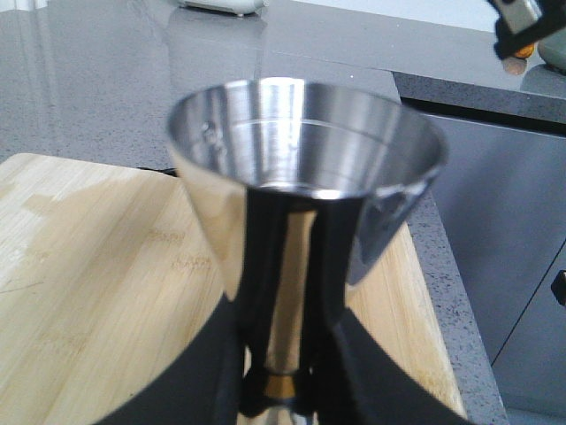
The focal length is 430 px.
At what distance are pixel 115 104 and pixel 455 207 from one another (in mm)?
629

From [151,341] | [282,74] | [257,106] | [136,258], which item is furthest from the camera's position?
[282,74]

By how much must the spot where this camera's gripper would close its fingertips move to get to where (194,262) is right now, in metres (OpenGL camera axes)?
(-0.048, -0.004, -0.120)

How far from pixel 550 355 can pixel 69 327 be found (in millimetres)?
1096

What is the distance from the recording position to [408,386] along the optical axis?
6.7cm

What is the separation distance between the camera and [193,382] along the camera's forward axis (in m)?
0.065

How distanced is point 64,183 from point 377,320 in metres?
0.212

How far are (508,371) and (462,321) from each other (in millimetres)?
947

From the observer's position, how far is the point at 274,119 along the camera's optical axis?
12.5cm

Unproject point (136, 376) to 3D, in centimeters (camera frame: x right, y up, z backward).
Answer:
(-5.9, -7.3, -17.6)

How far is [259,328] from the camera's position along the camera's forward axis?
80mm

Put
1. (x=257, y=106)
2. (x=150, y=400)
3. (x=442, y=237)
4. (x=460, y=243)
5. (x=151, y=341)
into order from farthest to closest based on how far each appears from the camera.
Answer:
(x=460, y=243), (x=442, y=237), (x=151, y=341), (x=257, y=106), (x=150, y=400)

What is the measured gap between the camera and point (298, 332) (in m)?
0.080

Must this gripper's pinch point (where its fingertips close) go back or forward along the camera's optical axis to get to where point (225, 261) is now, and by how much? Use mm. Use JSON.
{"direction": "back", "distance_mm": 38}

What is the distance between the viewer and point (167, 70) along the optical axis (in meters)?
0.565

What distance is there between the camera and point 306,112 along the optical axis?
126 millimetres

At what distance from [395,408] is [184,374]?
0.031 metres

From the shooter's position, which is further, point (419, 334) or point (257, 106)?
point (419, 334)

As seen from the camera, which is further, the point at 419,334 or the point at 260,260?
the point at 419,334

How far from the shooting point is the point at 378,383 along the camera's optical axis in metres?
0.067

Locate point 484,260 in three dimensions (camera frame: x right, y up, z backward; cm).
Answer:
(40.0, -13.2, -87.5)

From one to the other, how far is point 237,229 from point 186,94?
457mm

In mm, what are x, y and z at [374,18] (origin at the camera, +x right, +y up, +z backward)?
(236, 458, -1142)

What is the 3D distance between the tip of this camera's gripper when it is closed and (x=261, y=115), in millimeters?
56

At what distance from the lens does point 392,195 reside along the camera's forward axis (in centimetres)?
7.1

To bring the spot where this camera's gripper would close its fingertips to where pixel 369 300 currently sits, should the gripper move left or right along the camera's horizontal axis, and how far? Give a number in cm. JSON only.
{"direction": "right", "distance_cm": 4.5}
